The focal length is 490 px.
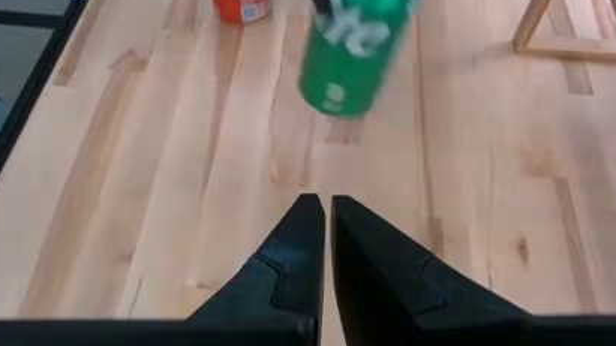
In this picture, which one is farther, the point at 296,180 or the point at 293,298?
the point at 296,180

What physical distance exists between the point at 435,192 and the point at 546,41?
21.8cm

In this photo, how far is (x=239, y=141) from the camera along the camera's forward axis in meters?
0.441

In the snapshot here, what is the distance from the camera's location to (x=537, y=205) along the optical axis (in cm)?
41.1

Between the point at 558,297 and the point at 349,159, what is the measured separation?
0.626ft

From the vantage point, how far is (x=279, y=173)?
42.5 cm

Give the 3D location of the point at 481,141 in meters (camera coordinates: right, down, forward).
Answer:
(0.156, -0.029, 0.442)

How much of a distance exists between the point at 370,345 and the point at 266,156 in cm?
36.2

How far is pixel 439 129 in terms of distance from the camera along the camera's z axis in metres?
0.449

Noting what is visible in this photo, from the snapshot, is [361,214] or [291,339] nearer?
[291,339]

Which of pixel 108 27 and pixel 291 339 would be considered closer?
pixel 291 339

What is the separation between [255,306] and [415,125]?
40.8cm

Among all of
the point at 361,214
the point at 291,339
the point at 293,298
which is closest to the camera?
the point at 291,339

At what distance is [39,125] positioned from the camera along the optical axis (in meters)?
0.448

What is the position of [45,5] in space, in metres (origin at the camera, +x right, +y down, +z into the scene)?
(-1.016, -0.649, 1.794)

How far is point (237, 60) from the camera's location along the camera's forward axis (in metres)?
0.491

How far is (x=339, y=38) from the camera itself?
0.304m

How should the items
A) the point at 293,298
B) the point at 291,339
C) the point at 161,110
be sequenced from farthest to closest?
the point at 161,110 > the point at 293,298 > the point at 291,339

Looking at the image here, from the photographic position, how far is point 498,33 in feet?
1.676

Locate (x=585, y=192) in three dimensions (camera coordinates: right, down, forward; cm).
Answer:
(23.3, 1.6, 41.8)

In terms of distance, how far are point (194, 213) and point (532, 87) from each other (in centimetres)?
34.1

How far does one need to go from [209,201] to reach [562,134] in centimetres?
32.2

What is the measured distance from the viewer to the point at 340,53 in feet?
1.026
